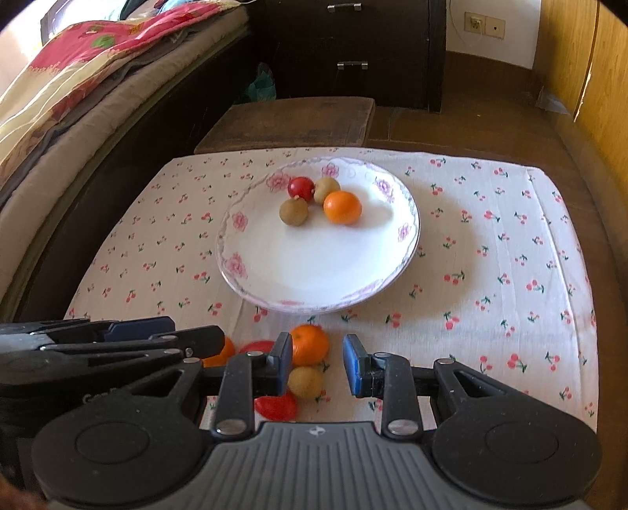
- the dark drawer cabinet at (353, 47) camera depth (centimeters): 66.9
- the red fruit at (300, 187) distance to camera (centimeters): 29.3
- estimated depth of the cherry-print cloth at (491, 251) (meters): 0.244
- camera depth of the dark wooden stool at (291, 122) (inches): 16.5
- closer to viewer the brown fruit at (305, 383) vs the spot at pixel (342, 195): brown fruit at (305, 383)
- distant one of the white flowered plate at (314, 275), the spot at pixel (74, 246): spot at pixel (74, 246)
